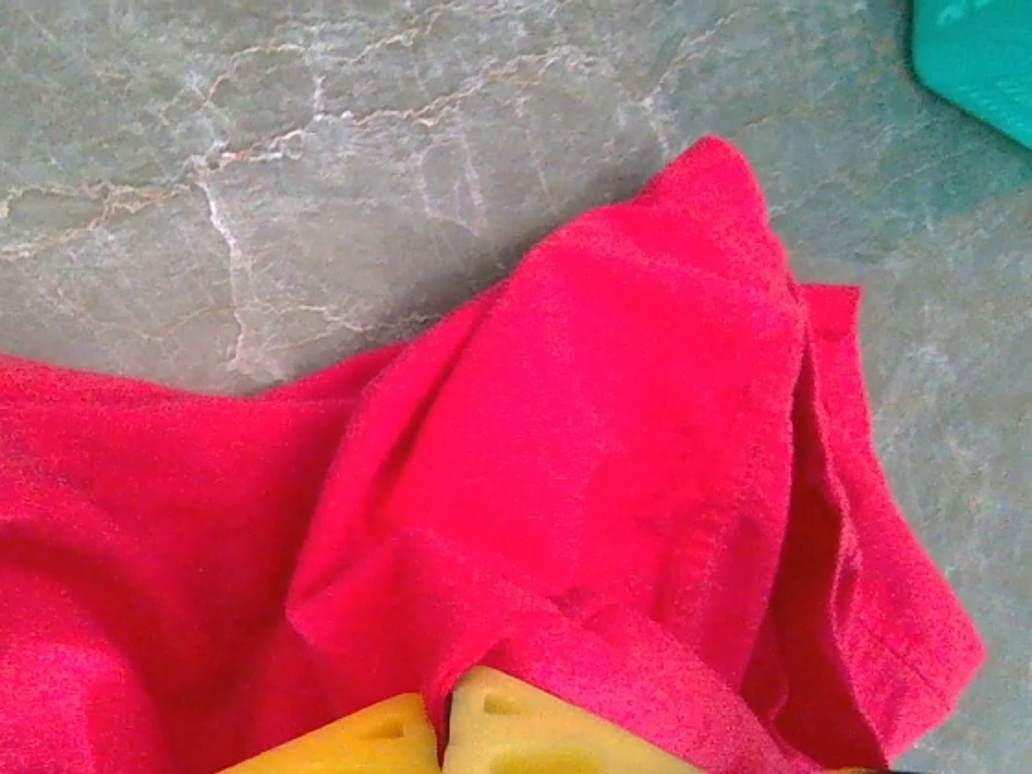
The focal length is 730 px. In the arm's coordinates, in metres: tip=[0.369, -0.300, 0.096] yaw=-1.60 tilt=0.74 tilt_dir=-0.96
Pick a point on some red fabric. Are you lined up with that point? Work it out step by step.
Red fabric: at (609, 489)
Where the gripper would land if it went straight down: (316, 643)
Offset right in the image ≈ 0.089 m
Offset up in the image ≈ 0.020 m
Image right, in the arm's axes = (cos(yaw), sin(yaw)) = (cos(-1.60), sin(-1.60)) = (-0.029, -1.000)
Image up, in the arm's axes = (-sin(yaw), cos(yaw)) = (1.000, -0.029)
Move = offset right × image right + offset up × image up = 0.089 × (-0.029, -1.000) + 0.020 × (1.000, -0.029) = (0.017, -0.090) m
Goal = tip + move = (0.369, -0.300) + (0.017, -0.090) = (0.386, -0.390) m
Distance to move = √(0.017² + (-0.090)²) = 0.092 m
Lined up (within 0.02 m)? 0.092 ≥ 0.02, so no
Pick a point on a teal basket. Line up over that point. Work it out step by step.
Teal basket: at (972, 45)
Where the gripper would land if it went straight down: (316, 643)
Offset right in the image ≈ 0.293 m
Offset up in the image ≈ 0.184 m
Image right, in the arm's axes = (cos(yaw), sin(yaw)) = (cos(-1.60), sin(-1.60)) = (-0.029, -1.000)
Image up, in the arm's axes = (-sin(yaw), cos(yaw)) = (1.000, -0.029)
Move = offset right × image right + offset up × image up = 0.293 × (-0.029, -1.000) + 0.184 × (1.000, -0.029) = (0.176, -0.298) m
Goal = tip + move = (0.369, -0.300) + (0.176, -0.298) = (0.545, -0.598) m
Distance to move = √(0.176² + (-0.298)²) = 0.346 m
Already lined up (within 0.02 m)? 0.346 ≥ 0.02, so no
